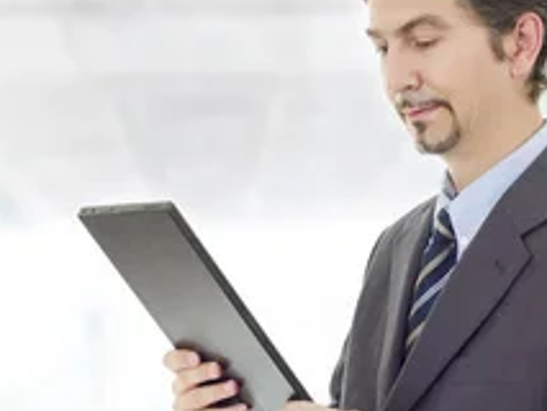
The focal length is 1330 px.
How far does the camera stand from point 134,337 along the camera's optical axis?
418 inches

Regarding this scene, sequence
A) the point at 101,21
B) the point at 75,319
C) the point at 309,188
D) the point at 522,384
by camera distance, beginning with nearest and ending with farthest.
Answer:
the point at 522,384 → the point at 101,21 → the point at 309,188 → the point at 75,319

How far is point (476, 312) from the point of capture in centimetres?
88

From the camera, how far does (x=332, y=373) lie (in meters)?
1.14

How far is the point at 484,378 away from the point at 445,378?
28 millimetres

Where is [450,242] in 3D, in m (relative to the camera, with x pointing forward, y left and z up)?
(0.98, -0.13, -0.03)

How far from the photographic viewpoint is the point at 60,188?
8204 millimetres

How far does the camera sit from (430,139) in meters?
0.92

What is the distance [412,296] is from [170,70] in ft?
15.7

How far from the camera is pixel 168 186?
25.9 feet

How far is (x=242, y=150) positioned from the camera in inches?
275

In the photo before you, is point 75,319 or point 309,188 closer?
point 309,188

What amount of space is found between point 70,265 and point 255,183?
2.55m

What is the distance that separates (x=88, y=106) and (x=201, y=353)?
5.33 metres

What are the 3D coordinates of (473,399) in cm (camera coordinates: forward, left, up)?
(87, -13, -13)

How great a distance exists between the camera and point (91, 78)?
18.8 ft

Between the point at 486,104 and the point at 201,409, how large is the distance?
0.30 metres

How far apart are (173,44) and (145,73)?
1.38 feet

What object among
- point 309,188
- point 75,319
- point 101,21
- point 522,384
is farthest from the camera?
point 75,319

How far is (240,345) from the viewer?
3.01 ft

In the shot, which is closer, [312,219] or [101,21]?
[101,21]

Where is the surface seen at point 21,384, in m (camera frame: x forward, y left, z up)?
(9.31, 1.78, -1.26)
